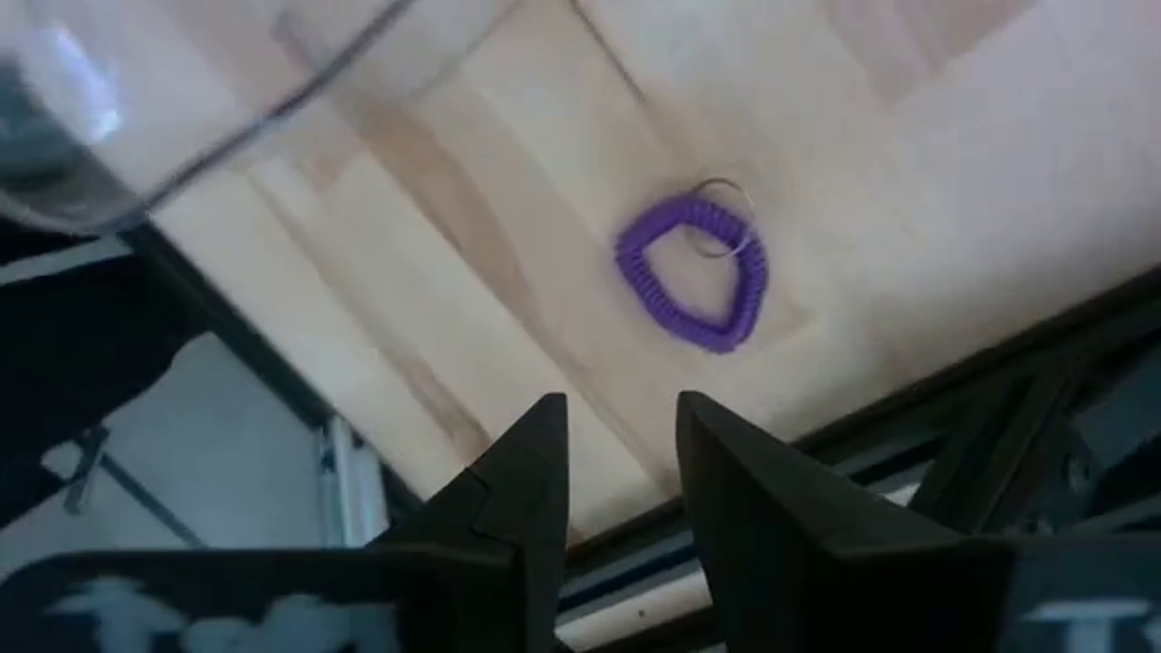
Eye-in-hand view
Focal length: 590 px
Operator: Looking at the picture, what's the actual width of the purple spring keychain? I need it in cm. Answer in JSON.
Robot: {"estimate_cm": 4.3}
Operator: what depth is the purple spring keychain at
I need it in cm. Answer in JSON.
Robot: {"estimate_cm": 18.4}
